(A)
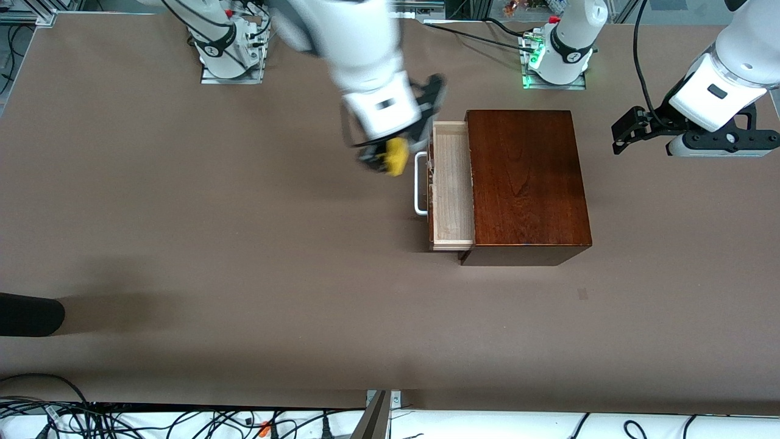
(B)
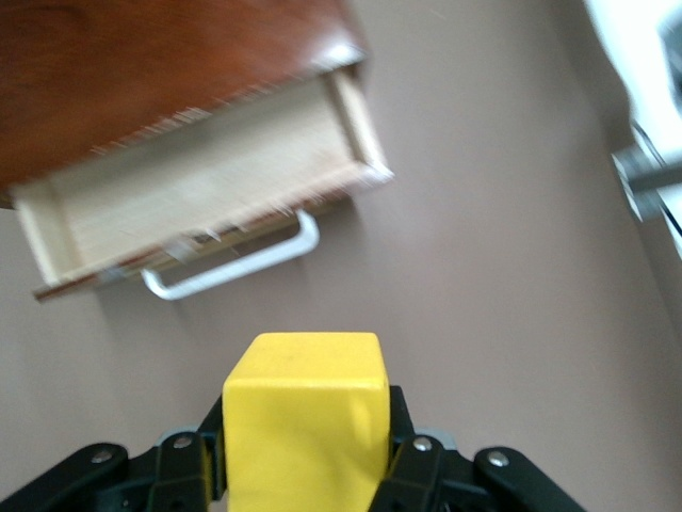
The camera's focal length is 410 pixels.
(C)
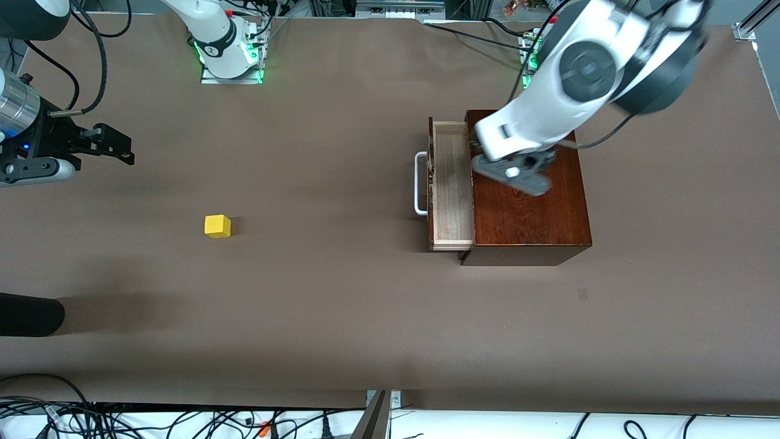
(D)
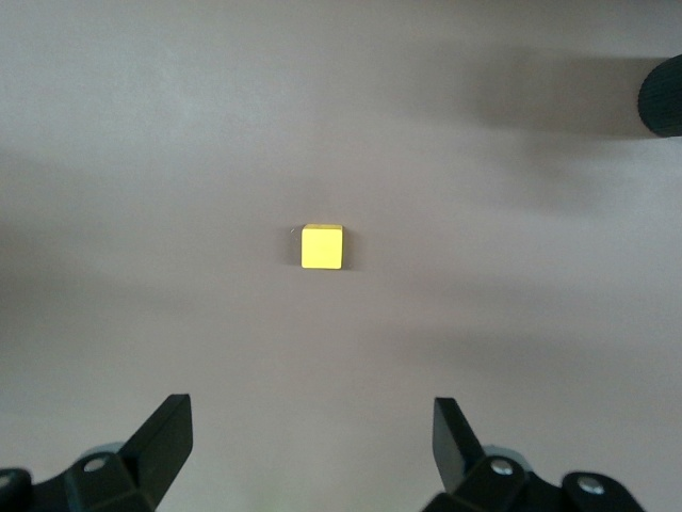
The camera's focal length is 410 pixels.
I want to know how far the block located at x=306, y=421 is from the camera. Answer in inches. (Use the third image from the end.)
4.8 inches
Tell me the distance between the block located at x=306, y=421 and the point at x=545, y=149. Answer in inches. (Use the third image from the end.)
21.9 inches
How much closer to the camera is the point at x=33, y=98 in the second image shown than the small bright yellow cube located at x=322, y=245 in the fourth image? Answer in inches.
6.9 inches
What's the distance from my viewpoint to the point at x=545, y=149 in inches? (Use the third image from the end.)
22.0 inches
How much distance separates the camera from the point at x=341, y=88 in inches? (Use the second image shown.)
15.1 inches
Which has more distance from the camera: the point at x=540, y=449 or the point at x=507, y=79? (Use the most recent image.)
the point at x=540, y=449
